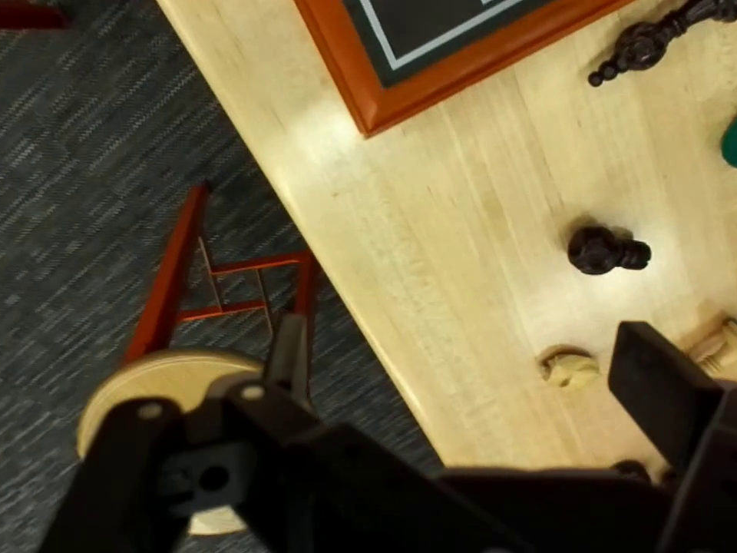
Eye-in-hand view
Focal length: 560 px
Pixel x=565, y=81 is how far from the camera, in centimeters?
Around 27.4 cm.
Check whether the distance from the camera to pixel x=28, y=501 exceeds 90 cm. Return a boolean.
true
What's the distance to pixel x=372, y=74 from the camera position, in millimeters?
The camera is 250 mm from pixel x=372, y=74.
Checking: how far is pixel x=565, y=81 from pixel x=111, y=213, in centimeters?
It's about 122.8 cm.
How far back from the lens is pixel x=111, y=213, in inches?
Roughly 50.8 in from the viewpoint.
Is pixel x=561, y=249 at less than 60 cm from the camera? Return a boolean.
true
